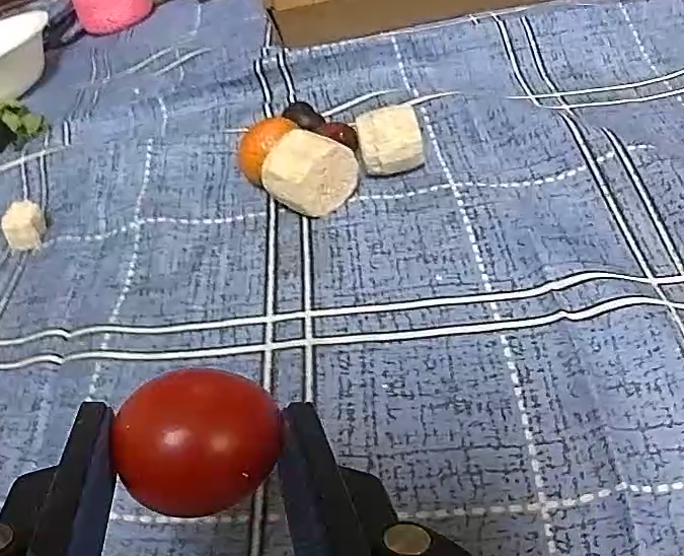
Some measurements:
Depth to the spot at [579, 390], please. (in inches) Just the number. 7.7
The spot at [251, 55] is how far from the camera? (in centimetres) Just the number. 41.6
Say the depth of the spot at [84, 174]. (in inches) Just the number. 12.8
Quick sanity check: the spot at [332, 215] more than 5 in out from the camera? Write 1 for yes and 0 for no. 1
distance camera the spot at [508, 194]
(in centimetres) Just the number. 27.4
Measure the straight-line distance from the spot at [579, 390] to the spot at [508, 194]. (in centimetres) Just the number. 10.7
